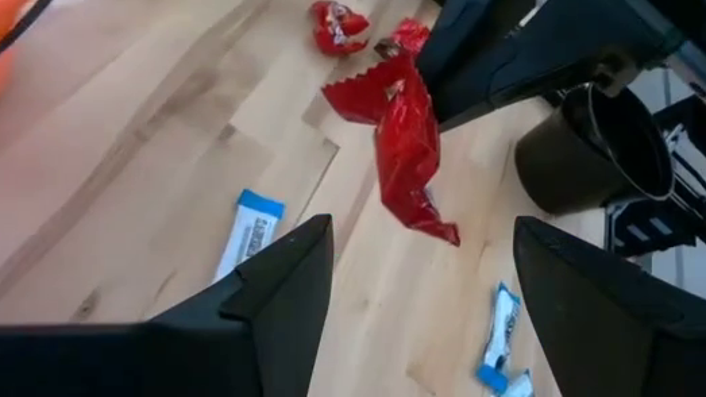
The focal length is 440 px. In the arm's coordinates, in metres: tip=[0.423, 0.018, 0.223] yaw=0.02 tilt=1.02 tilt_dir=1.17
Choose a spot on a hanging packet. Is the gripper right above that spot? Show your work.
Hanging packet: pixel (402, 147)
Going straight down, the gripper lands at: (204, 343)
Offset right in the picture ≈ -0.004 m
Offset up in the picture ≈ 0.026 m
Picture right, in the arm's axes = (cos(yaw), sin(yaw)) = (cos(0.02), sin(0.02)) = (1.000, 0.020)
Picture up, in the arm's axes = (-sin(yaw), cos(yaw)) = (-0.020, 1.000)
Move = offset right · picture right + offset up · picture up = -0.004 · (1.000, 0.020) + 0.026 · (-0.020, 1.000) = (-0.005, 0.026) m
Target = tip + move = (0.423, 0.018) + (-0.005, 0.026) = (0.418, 0.044) m
Distance to move = √((-0.005)² + 0.026²) = 0.026 m
Lined up (within 0.02 m)? 0.026 ≥ 0.02, so no
